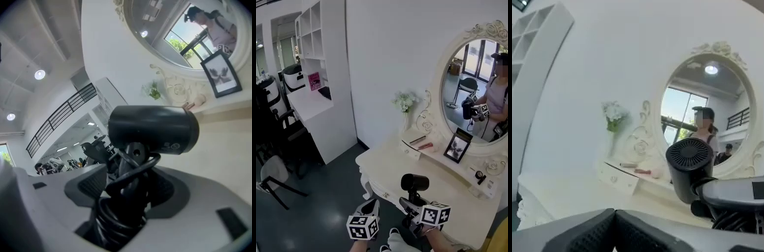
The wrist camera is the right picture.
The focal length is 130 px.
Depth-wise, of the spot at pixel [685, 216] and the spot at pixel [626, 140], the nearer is the spot at pixel [685, 216].
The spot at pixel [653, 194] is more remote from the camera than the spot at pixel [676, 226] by 467 mm.
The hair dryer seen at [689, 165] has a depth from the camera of 179 mm.
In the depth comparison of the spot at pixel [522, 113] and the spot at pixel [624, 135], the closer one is the spot at pixel [624, 135].
